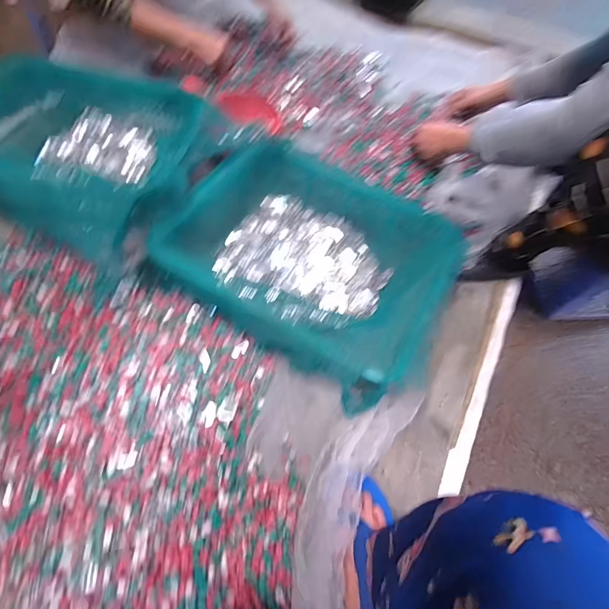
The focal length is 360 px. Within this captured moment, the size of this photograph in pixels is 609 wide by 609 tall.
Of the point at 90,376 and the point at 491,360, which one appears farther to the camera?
the point at 491,360

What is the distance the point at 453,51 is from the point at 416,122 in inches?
15.77

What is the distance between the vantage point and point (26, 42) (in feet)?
5.06

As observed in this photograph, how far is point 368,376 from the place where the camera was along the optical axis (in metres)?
0.54

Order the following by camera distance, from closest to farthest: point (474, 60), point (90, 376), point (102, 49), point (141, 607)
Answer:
point (141, 607)
point (90, 376)
point (102, 49)
point (474, 60)

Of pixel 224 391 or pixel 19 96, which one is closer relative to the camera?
pixel 224 391

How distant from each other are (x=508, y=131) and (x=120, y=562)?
2.924ft

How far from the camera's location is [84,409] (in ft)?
1.79

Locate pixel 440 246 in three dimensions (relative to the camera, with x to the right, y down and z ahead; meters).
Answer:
(0.246, -0.106, 0.658)

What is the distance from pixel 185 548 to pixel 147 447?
0.488 ft

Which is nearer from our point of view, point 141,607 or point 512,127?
point 141,607

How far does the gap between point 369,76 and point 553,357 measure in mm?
946

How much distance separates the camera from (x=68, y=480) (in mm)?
509

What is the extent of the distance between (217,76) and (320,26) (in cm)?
43.8

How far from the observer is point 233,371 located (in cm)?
63.1

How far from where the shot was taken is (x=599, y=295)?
912 mm

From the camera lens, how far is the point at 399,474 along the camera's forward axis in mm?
606

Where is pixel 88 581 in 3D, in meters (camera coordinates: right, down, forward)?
(-0.278, 0.356, 0.467)

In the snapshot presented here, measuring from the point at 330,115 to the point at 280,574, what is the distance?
1.04 m

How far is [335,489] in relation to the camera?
515 mm

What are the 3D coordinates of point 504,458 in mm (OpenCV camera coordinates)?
(417, 321, 757)

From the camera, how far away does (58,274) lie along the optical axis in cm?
71.0

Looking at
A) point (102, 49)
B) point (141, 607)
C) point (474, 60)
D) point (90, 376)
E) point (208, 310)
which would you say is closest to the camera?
point (141, 607)
